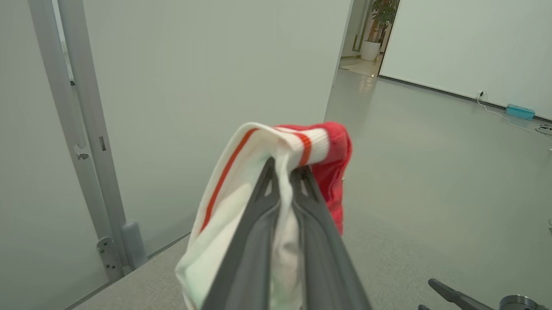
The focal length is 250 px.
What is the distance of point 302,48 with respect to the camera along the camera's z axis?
956 mm

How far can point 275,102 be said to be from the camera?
3.144 feet

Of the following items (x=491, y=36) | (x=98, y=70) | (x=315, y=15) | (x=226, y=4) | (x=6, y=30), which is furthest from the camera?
(x=491, y=36)

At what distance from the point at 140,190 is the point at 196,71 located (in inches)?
13.90

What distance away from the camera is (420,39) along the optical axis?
3279 mm

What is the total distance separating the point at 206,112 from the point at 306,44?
0.501 m

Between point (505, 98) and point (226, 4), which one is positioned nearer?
point (226, 4)

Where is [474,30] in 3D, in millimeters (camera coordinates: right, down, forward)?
(2516, -1580, 3037)

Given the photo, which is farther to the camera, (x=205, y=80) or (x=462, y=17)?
(x=462, y=17)

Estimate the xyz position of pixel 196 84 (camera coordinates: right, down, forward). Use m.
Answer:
(-0.215, -0.191, 0.670)

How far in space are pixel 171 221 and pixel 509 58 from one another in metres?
4.012

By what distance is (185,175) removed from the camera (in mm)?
767

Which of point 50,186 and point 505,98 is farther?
point 505,98

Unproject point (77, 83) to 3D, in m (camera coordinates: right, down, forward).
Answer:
(-0.382, -0.138, 0.465)

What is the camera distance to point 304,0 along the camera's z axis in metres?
0.858

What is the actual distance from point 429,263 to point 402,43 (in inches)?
143.65

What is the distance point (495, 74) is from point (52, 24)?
161.20 inches

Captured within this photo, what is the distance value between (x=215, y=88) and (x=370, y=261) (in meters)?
0.590

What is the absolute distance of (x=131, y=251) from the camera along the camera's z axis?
70.4cm

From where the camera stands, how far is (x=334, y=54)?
1133mm

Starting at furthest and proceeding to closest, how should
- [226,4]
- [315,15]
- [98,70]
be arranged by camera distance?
1. [315,15]
2. [226,4]
3. [98,70]

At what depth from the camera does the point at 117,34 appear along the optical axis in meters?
0.487

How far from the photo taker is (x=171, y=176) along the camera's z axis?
2.394 feet
